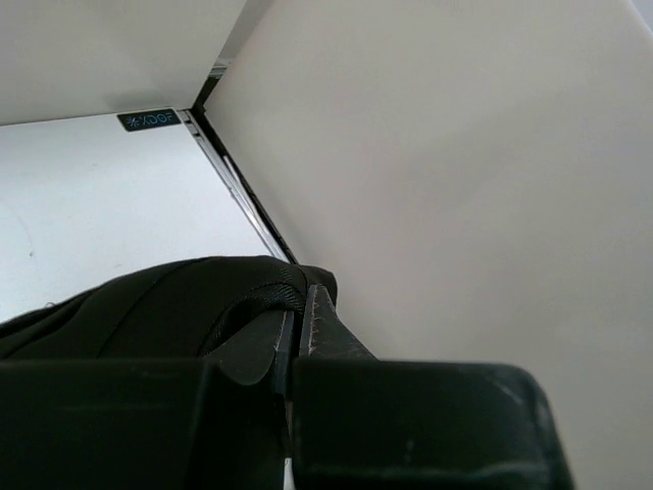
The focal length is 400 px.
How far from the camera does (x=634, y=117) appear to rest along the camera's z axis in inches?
16.56

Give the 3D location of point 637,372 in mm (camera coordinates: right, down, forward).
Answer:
(408, 158, 508)

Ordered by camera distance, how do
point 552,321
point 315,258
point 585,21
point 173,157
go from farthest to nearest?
1. point 315,258
2. point 173,157
3. point 552,321
4. point 585,21

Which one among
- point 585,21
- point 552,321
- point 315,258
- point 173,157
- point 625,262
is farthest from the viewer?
point 315,258

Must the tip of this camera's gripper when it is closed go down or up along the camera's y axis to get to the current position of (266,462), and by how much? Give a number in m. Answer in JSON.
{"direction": "down", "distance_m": 0.020}

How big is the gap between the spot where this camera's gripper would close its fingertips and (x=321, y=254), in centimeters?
60.8

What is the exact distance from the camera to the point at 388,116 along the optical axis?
1.926 ft

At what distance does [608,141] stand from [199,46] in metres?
0.585

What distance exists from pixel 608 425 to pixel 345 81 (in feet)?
2.041

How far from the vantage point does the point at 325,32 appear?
0.596 m

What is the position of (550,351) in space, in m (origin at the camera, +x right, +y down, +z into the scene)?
(0.331, 0.147, 0.567)

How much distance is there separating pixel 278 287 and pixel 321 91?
0.562m

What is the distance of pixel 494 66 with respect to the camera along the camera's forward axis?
1.587 ft

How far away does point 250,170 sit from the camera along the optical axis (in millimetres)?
790

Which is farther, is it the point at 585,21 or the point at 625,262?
the point at 625,262

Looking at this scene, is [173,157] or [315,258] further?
[315,258]

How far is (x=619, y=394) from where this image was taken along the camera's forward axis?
0.530 meters

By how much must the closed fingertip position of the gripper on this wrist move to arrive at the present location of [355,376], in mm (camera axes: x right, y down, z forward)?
(8, -6, -116)

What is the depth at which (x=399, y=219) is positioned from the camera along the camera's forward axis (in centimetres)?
63.7

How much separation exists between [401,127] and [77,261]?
47.6cm

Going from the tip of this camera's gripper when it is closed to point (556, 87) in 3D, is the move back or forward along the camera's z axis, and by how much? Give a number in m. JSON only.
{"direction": "forward", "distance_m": 0.303}

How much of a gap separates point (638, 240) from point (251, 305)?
50.2 centimetres

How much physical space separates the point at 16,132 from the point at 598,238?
2.484ft

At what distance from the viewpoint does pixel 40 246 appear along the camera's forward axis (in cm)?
48.8

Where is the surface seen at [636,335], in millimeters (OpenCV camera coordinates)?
(394, 107, 492)

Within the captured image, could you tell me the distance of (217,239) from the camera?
0.663m

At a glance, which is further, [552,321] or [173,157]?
[173,157]
